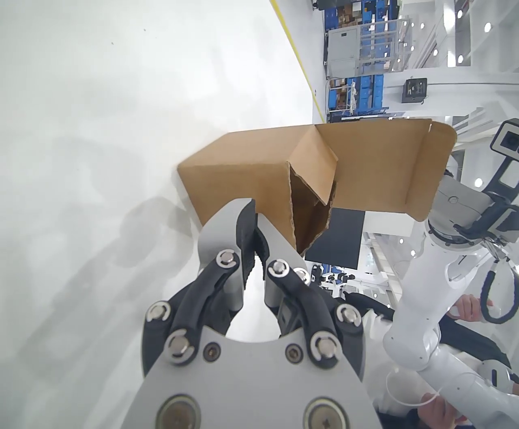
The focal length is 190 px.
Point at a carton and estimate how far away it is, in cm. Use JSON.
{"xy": [381, 164], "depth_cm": 16.3}
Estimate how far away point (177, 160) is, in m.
0.142
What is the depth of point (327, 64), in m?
4.700
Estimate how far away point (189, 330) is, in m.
0.063
